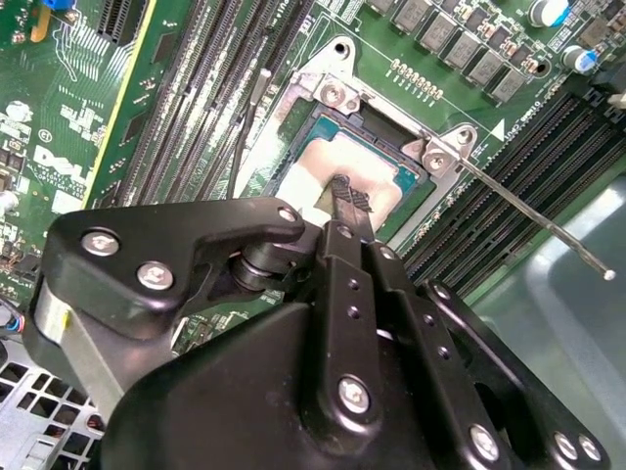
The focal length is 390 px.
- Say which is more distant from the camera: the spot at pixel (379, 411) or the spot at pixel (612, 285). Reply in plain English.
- That's the spot at pixel (612, 285).
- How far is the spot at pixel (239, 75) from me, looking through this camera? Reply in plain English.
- 5 in.
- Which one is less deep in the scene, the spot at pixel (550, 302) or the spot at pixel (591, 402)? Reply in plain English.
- Should be the spot at pixel (591, 402).
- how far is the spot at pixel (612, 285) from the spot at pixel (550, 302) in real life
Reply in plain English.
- It comes to 1 in.
